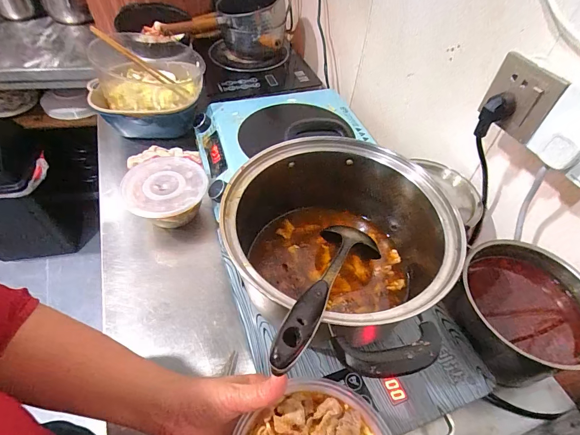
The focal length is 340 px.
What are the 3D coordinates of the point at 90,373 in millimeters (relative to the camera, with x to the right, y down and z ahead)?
(-183, 143, 308)

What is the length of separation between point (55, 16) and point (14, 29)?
0.573 feet

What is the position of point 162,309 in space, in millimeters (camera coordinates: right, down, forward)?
(-207, 150, 544)

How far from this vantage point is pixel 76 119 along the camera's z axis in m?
1.303

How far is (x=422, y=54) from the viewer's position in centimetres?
64.1

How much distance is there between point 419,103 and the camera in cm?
69.5

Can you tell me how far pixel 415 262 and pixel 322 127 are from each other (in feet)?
0.839

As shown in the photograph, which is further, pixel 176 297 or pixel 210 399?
pixel 176 297

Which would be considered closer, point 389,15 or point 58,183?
point 389,15

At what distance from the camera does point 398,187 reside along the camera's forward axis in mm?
489

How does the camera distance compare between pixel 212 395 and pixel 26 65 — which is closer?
pixel 212 395

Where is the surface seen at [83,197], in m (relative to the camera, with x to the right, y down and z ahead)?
(-0.930, -0.090, 1.512)

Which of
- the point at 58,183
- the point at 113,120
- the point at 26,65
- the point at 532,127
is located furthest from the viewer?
the point at 58,183

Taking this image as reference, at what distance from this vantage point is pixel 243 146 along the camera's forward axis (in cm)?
74.1

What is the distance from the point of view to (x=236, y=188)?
43.2 centimetres

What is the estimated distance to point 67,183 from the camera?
147.7 cm

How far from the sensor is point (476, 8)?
0.514 meters

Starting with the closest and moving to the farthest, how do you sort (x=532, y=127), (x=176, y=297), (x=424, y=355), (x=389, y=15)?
(x=424, y=355) → (x=532, y=127) → (x=176, y=297) → (x=389, y=15)

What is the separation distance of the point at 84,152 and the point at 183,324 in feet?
3.869

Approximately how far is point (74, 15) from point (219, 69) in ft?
2.856

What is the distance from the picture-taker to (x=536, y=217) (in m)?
0.522

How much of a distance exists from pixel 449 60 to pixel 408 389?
533 millimetres

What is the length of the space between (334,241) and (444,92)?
1.187 ft
